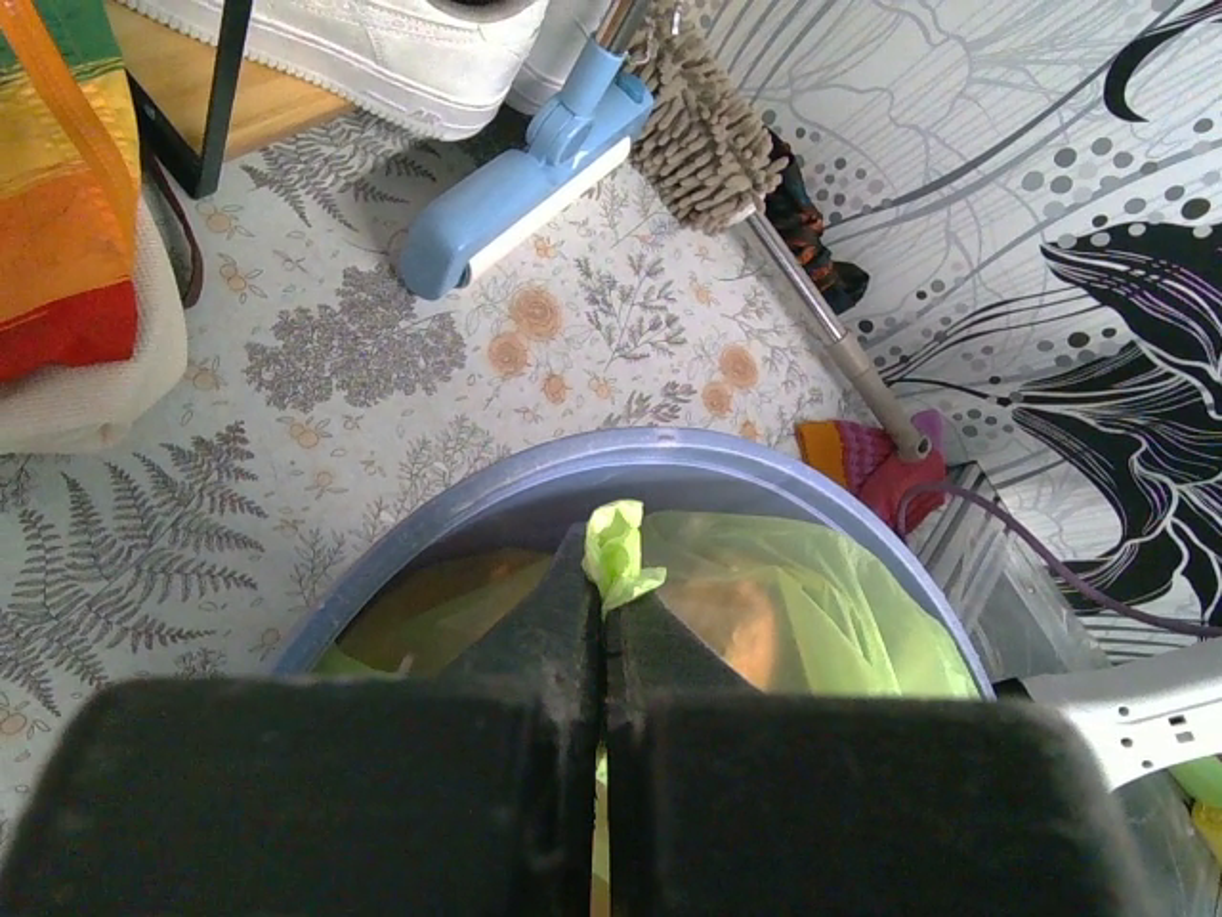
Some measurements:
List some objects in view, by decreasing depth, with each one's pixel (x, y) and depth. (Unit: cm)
1. clear plastic container: [1024, 627], 74.2 cm
2. beige microfiber duster: [705, 151], 57.9 cm
3. blue squeegee mop: [590, 125], 45.6 cm

